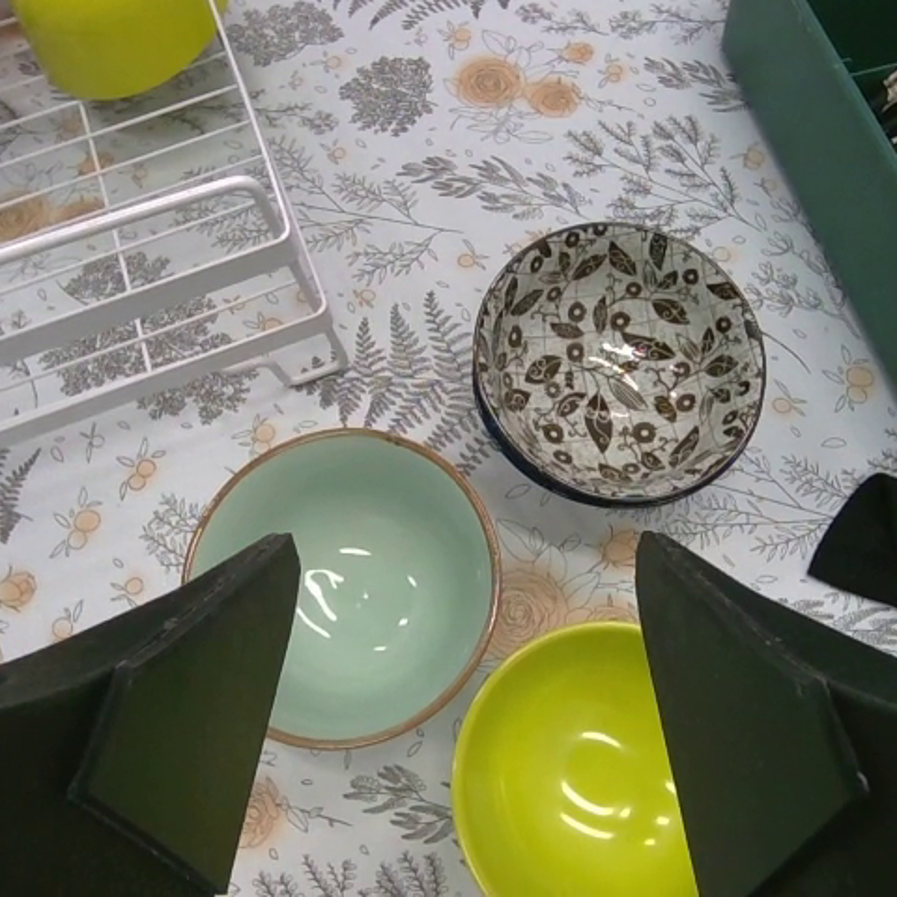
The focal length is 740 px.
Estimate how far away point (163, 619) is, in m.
0.097
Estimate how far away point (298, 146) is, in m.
0.427
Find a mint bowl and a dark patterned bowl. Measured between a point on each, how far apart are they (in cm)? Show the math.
Mint bowl: pixel (350, 580), depth ≈ 32.2 cm
Dark patterned bowl: pixel (621, 359), depth ≈ 33.8 cm
Offset in the image plane ≈ 15.7 cm
Depth offset = 33.8 - 32.2 = 1.6 cm
Total distance = sqrt(offset in the image plane^2 + depth offset^2) = sqrt(15.7^2 + 1.6^2) = 15.8 cm
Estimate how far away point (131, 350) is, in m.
0.385
